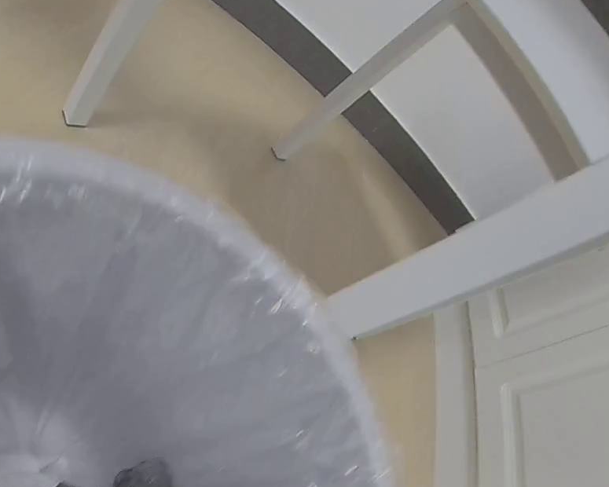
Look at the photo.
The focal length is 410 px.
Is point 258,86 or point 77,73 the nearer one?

point 77,73

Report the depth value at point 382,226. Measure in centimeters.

approximately 91.6 centimetres

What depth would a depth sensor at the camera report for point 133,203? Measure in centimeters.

approximately 11.8 centimetres

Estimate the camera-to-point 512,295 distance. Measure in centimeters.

approximately 79.1 centimetres

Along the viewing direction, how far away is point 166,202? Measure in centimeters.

approximately 12.3 centimetres

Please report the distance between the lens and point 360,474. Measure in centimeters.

approximately 13.6 centimetres

